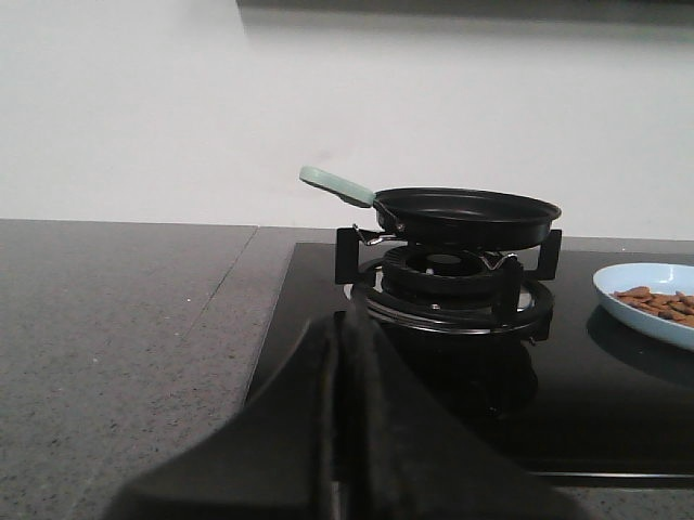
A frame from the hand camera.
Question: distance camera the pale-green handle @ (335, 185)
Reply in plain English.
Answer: Looking through the camera, the pale-green handle @ (335, 185) is about 40.5 cm away.

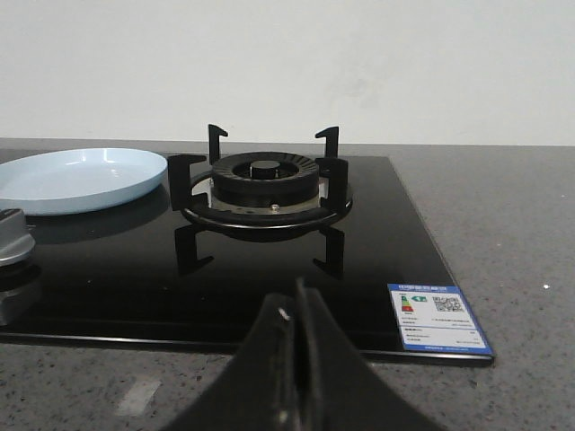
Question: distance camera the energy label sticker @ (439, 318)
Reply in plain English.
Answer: Looking through the camera, the energy label sticker @ (439, 318) is about 26.2 cm away.

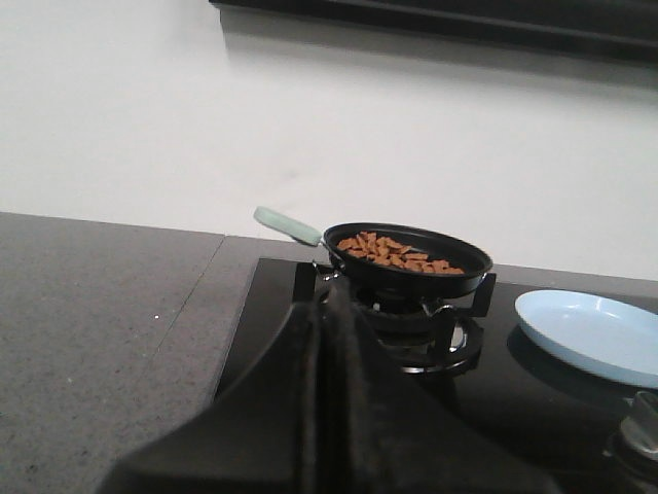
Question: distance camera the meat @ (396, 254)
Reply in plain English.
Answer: Looking through the camera, the meat @ (396, 254) is about 53.1 cm away.

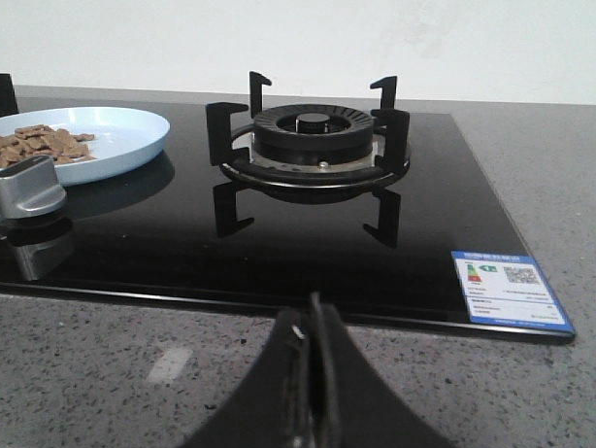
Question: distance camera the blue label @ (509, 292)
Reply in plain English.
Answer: Looking through the camera, the blue label @ (509, 292) is about 25.0 cm away.

